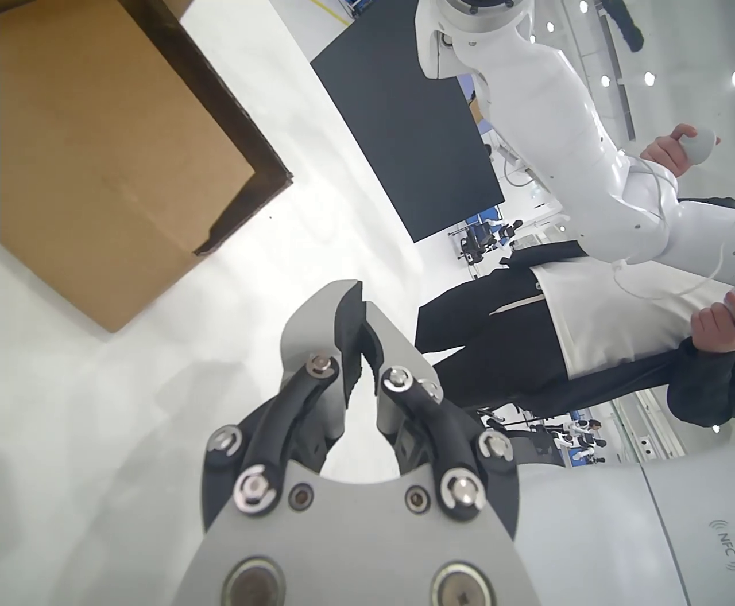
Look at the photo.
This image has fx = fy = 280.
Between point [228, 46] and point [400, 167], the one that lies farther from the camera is point [400, 167].
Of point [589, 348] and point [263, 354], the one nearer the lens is point [263, 354].
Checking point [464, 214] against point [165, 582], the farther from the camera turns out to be point [464, 214].
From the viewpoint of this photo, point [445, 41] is 25cm away.
